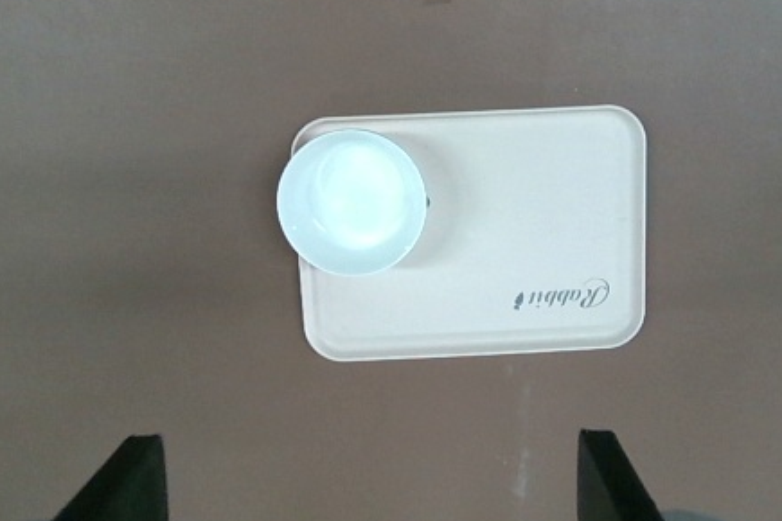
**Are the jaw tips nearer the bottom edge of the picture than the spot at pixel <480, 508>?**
No.

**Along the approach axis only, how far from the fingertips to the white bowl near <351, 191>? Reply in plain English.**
Ignoring sideways offset, the white bowl near <351, 191> is ahead of the fingertips along the approach axis by 17 in.

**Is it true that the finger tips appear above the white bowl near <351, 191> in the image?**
No.

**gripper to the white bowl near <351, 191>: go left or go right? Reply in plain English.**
Aligning the TCP with the white bowl near <351, 191> requires a shift to the left.

